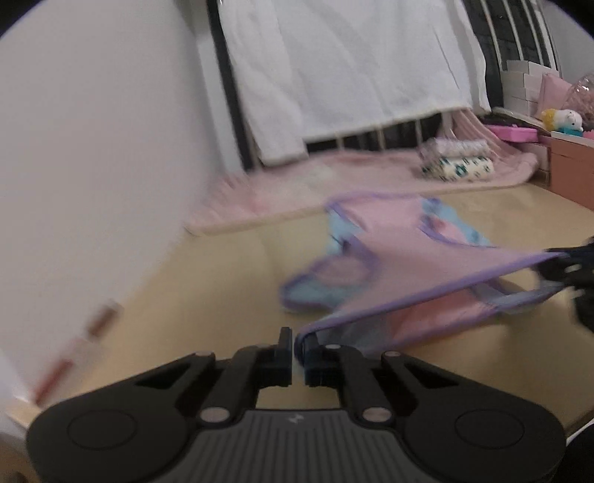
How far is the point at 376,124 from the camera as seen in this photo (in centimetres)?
68.6

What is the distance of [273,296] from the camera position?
283 mm

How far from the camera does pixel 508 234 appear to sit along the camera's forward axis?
0.295m

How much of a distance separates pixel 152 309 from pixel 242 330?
147 mm

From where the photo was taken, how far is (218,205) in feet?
2.107

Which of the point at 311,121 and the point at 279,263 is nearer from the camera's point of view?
the point at 279,263

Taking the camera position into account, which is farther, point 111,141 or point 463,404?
point 111,141

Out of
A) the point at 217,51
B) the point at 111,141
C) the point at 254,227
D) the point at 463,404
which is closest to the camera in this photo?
the point at 463,404

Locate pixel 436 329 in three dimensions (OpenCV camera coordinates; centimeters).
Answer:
(10.0, 4.4, 17.9)

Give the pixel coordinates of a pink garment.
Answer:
(390, 238)

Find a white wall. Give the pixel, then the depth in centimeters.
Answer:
[93,149], 29.8 centimeters

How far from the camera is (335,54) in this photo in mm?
595

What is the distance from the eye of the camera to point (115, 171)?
0.357 m

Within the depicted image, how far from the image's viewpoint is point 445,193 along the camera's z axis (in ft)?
1.594

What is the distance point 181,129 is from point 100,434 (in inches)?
28.57

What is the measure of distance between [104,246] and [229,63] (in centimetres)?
74.9

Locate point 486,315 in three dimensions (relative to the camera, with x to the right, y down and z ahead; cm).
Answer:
(14.7, 3.7, 17.7)

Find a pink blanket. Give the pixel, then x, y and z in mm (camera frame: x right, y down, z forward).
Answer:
[334, 175], at (79, -199, 562)

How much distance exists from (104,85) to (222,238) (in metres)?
0.368

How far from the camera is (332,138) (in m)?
0.766
